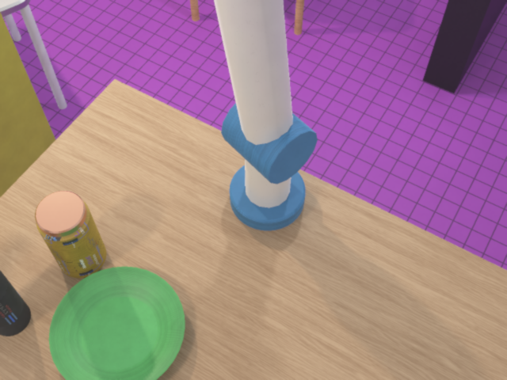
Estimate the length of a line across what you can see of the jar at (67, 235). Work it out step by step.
Physical size ≈ 7.5 cm
Endpoints: (47, 245), (94, 222)
Size in pixels = √((94 - 47)² + (245 - 222)²) = 52 px
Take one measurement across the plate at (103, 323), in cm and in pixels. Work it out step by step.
Physical size ≈ 20.4 cm
Endpoints: (51, 323), (184, 323)
Size in pixels = 184 - 51 = 133 px
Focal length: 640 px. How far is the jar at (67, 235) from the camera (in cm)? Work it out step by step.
Distance from the camera = focal length · physical size / size in pixels = 640 · 7.5 / 52 = 92.3 cm
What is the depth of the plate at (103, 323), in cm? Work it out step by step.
Distance from the camera = focal length · physical size / size in pixels = 640 · 20.4 / 133 = 98.2 cm
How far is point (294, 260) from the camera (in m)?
1.063
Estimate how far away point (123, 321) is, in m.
1.002
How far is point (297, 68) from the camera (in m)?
2.220
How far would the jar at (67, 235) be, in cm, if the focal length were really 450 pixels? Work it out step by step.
Distance from the camera = focal length · physical size / size in pixels = 450 · 7.5 / 52 = 64.9 cm
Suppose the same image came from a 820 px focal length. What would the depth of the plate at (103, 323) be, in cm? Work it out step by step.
Distance from the camera = focal length · physical size / size in pixels = 820 · 20.4 / 133 = 125.8 cm
